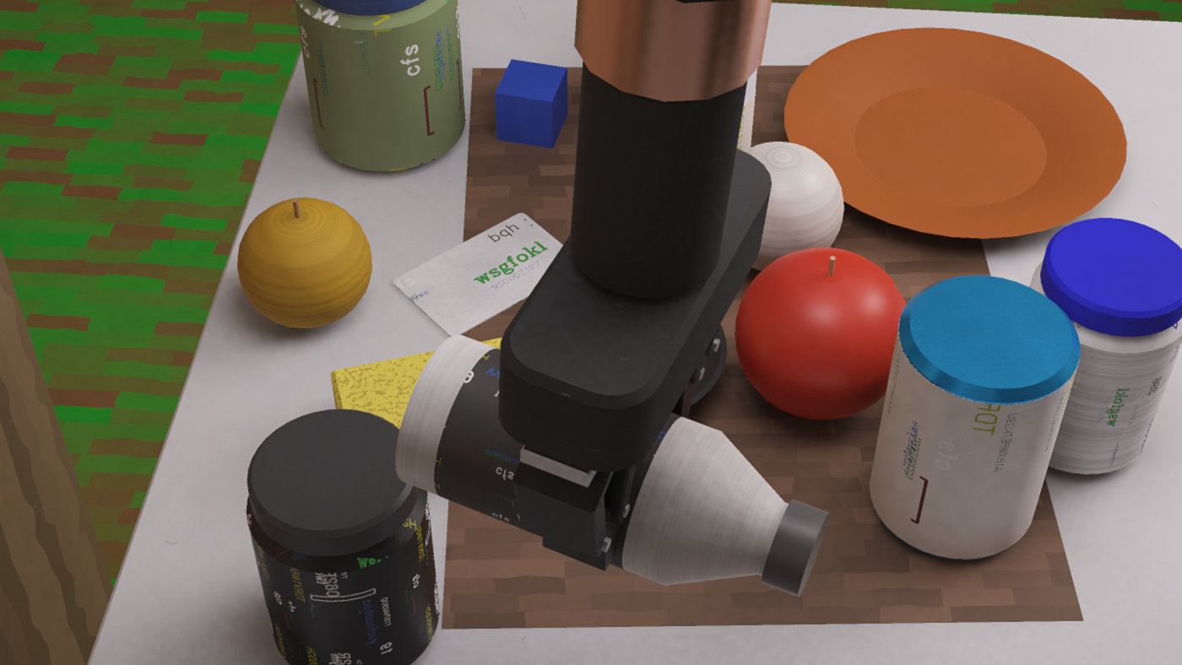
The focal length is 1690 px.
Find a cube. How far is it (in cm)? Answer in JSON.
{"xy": [531, 103], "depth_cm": 93.1}
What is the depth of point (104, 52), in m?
2.473
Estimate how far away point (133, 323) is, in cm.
207.4
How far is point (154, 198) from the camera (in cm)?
224.1
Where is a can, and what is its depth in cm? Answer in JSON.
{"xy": [971, 415], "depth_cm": 67.7}
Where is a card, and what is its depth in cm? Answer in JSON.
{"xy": [481, 274], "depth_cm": 87.6}
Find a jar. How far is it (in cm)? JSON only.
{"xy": [1116, 336], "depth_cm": 71.8}
